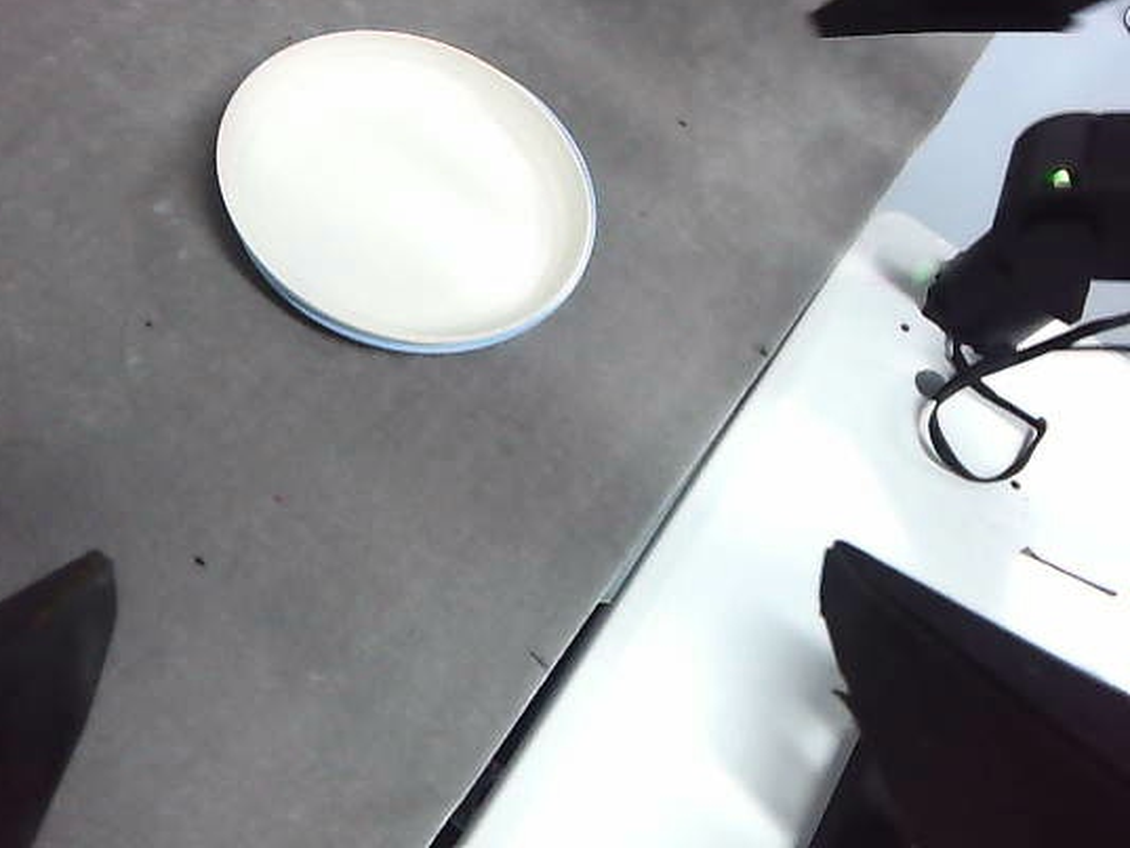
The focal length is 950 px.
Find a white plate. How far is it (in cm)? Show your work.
Position in the image: (405, 186)
Opposite edges: (226, 106), (578, 282)
Apparent size = √((578 − 226)² + (282 − 106)²) = 394 px
Real size ≈ 21.1 cm
Depth = focal length × real size ÷ apparent size = 950 × 21.1 ÷ 394 = 50.9 cm
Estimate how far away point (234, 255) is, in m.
0.504
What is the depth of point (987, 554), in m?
0.512
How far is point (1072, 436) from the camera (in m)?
0.557
